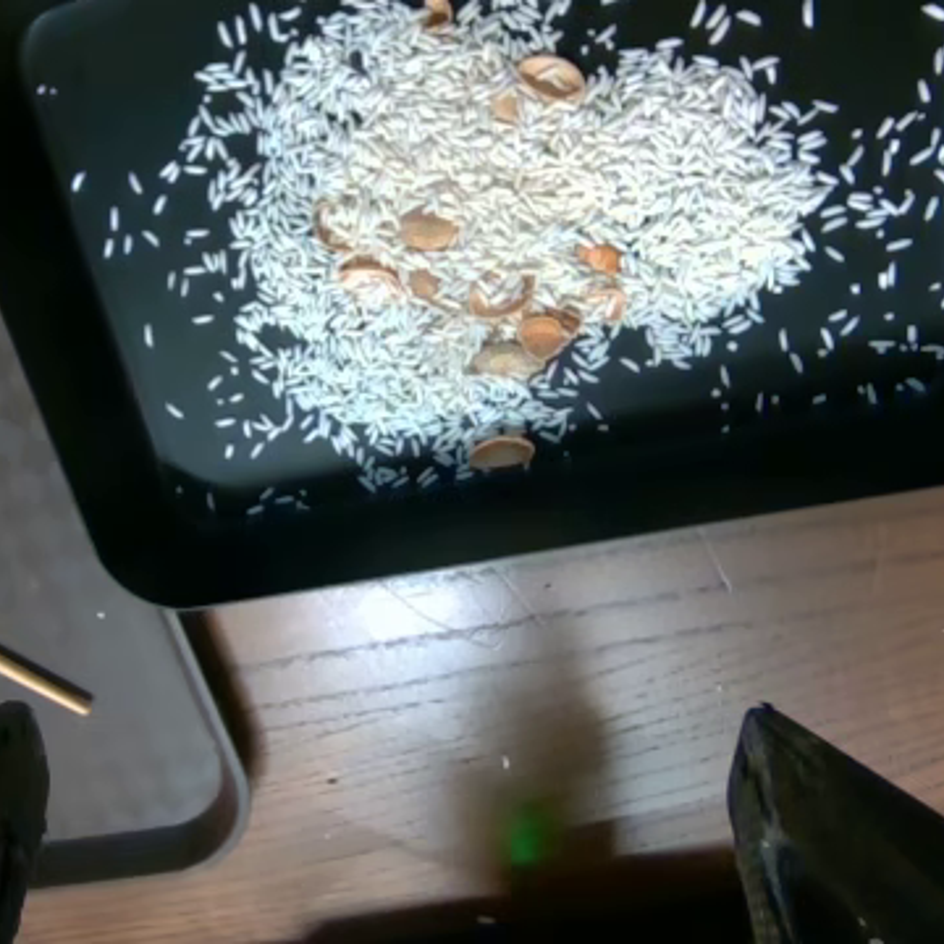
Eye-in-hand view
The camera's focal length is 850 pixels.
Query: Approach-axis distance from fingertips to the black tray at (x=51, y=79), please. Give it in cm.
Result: 20.1 cm
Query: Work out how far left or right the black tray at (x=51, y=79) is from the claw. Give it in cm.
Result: Left: 9.7 cm
